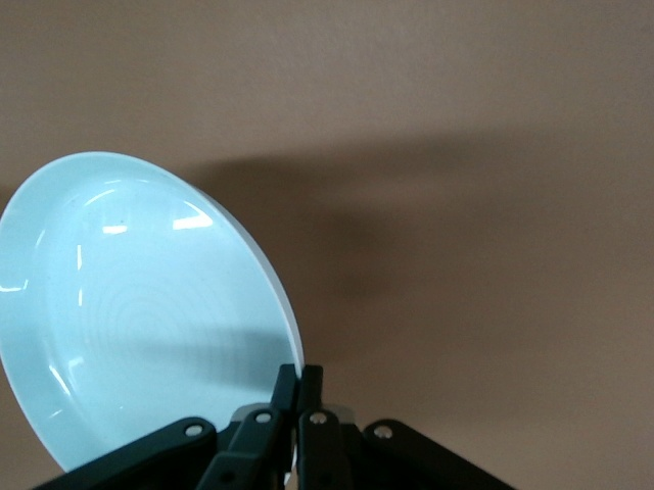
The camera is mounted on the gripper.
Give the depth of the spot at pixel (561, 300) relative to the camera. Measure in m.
roughly 0.339 metres
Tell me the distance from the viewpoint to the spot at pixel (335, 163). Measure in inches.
roughly 12.3 inches
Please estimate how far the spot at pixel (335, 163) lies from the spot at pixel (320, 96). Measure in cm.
roughly 5.2 centimetres
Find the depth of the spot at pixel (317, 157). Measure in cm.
roughly 31.2 centimetres
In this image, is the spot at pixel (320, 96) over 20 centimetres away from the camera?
yes
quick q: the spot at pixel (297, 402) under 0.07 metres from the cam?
no
